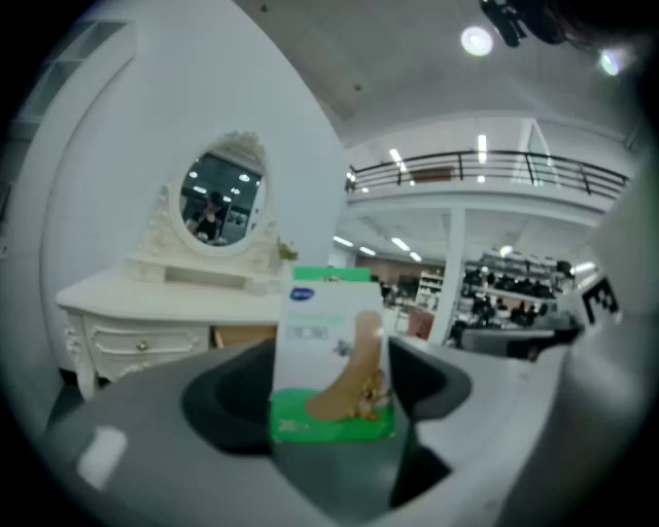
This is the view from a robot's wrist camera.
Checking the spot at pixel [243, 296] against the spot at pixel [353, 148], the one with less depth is the spot at pixel [243, 296].
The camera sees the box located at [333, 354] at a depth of 8.1 cm.
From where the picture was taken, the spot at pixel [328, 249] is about 129.3 cm away.
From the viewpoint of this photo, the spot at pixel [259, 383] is 6.4 cm away.
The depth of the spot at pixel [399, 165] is 284.2 cm.
